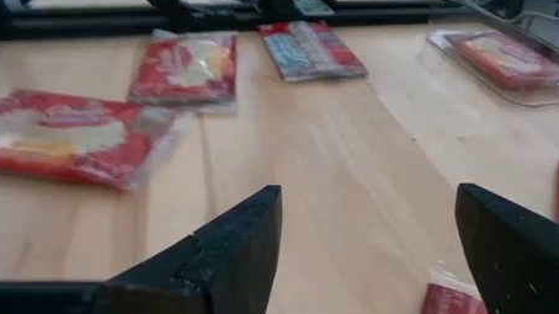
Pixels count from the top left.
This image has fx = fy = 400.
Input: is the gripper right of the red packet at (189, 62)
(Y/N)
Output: Y
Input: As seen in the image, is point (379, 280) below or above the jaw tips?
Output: below
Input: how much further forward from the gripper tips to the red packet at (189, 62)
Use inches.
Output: 13.5
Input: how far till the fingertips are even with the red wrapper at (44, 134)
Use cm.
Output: 19.7
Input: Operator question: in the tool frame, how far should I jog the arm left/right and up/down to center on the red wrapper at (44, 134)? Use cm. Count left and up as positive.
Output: (23.8, -5.7)
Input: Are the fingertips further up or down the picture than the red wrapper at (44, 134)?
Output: down
